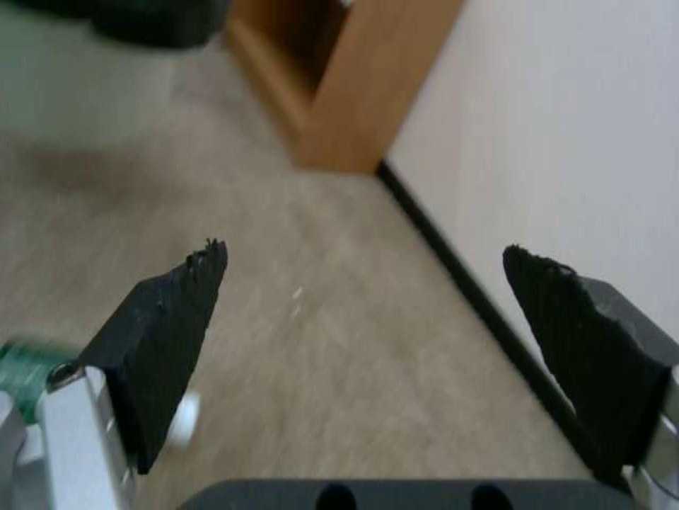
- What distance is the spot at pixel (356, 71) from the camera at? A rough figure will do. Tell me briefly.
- Looks like 72 centimetres.
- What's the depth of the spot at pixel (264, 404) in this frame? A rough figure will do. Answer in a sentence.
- The camera is 41 centimetres from the spot at pixel (264, 404).
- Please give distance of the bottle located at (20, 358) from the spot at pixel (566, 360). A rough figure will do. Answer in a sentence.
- That's roughly 34 centimetres.
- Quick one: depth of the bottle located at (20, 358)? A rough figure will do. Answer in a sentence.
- I'd estimate 25 centimetres.
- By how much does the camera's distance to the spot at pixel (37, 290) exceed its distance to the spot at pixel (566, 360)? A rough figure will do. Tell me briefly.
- 25 centimetres.
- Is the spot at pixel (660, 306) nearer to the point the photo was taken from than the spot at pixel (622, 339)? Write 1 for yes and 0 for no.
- 0
